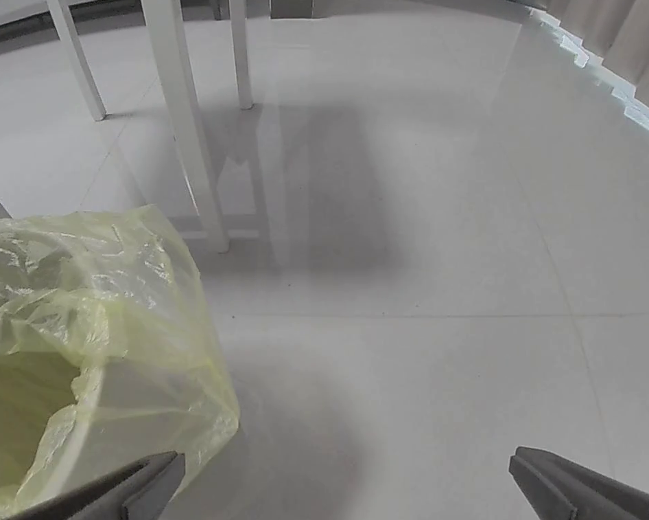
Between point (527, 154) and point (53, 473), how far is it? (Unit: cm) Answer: 85.4 centimeters
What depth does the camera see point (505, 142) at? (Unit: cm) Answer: 69.9 centimeters
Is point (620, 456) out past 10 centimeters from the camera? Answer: yep
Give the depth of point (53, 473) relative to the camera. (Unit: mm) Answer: 126 millimeters
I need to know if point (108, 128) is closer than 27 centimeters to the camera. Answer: nope
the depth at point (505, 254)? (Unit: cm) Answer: 51.8 centimeters
